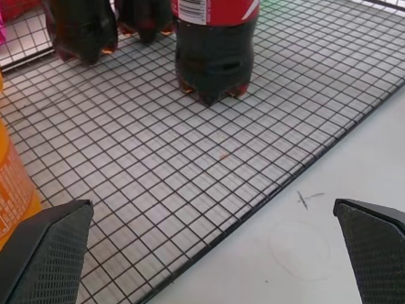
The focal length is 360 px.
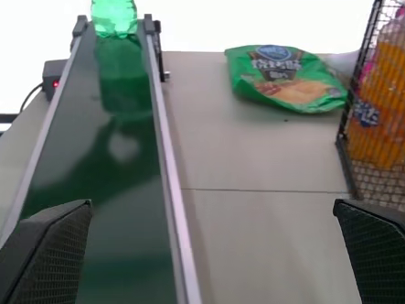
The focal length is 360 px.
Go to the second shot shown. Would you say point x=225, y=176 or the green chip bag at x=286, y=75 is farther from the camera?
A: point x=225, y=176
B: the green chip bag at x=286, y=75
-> B: the green chip bag at x=286, y=75
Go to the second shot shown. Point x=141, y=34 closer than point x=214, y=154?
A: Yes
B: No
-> B: No
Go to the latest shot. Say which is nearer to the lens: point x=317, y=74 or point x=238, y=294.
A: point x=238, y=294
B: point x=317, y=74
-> A: point x=238, y=294
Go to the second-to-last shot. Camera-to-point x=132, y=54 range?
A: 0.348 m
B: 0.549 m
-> A: 0.348 m
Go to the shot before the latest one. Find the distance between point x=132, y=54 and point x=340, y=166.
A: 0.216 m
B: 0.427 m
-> A: 0.216 m
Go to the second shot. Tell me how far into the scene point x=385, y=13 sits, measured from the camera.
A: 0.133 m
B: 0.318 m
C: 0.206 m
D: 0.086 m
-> B: 0.318 m
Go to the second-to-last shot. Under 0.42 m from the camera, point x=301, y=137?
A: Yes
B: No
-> A: Yes
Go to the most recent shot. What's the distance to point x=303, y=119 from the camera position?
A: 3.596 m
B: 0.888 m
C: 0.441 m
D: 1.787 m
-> C: 0.441 m
